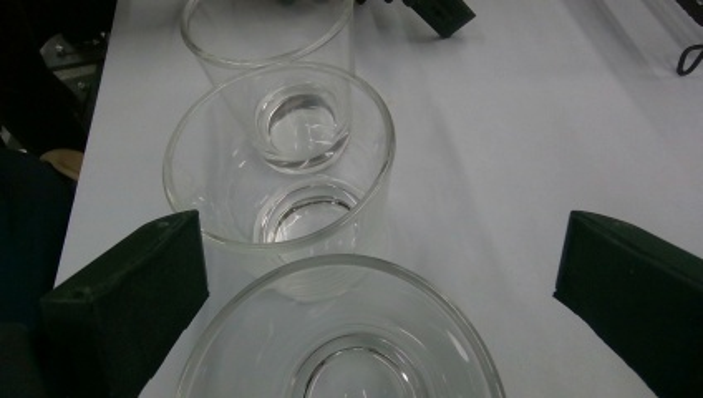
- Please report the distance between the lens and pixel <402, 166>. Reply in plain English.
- Somewhere near 206 mm.
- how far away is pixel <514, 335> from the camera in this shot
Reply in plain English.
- About 158 mm from the camera.
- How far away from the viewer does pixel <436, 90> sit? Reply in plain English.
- It's about 231 mm away.
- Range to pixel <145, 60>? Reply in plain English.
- It's 276 mm away.
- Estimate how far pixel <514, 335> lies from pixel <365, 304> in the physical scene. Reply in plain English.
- That's roughly 67 mm.
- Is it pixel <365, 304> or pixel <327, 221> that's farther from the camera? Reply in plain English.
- It would be pixel <327, 221>.
